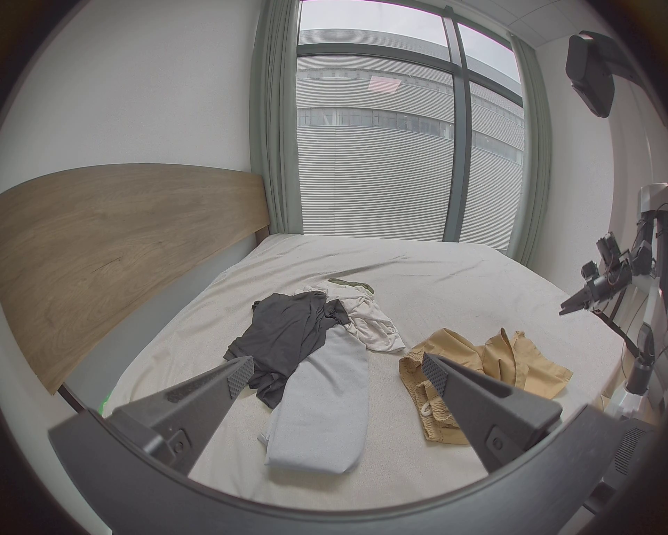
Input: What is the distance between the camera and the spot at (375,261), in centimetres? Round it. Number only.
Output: 92
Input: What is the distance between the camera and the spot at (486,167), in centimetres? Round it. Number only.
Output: 122
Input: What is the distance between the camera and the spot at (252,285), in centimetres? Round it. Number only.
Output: 67
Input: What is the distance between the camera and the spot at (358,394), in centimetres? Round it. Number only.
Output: 30
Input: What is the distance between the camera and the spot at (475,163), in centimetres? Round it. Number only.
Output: 122
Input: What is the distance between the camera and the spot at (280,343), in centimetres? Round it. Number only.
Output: 38
